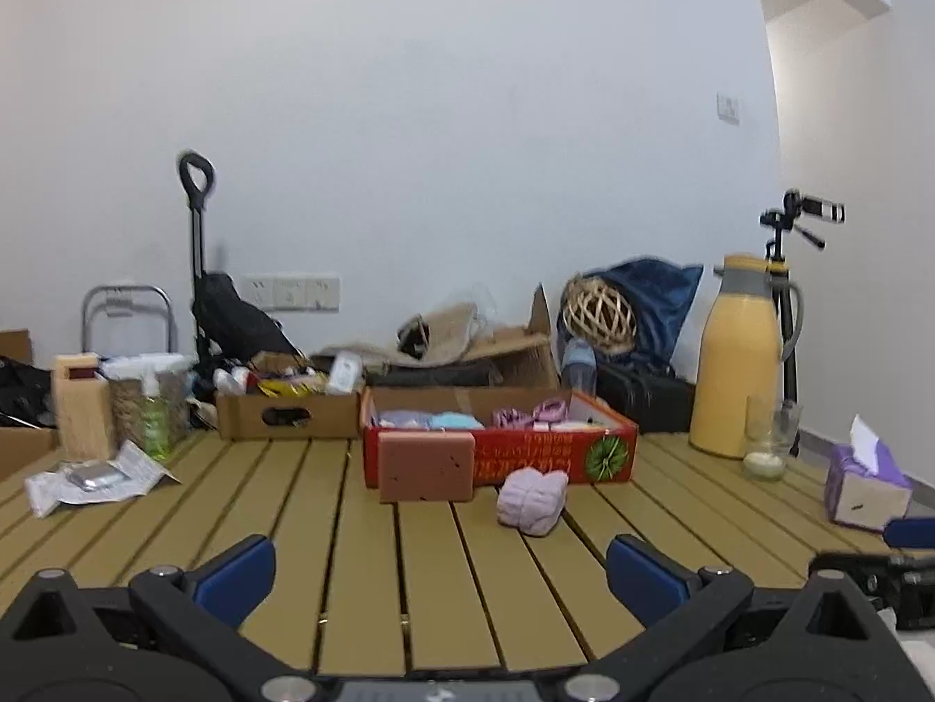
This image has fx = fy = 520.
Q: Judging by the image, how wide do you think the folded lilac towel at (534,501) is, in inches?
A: About 2.6 in across.
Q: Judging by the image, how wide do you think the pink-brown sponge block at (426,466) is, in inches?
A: About 3.9 in across.
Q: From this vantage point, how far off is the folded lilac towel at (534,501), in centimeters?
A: The camera is 47.0 cm from the folded lilac towel at (534,501).
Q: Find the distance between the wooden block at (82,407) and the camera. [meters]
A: 0.560 m or so.
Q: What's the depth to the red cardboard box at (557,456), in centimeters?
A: About 57.5 cm.
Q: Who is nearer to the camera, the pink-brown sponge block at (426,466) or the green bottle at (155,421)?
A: The pink-brown sponge block is in front.
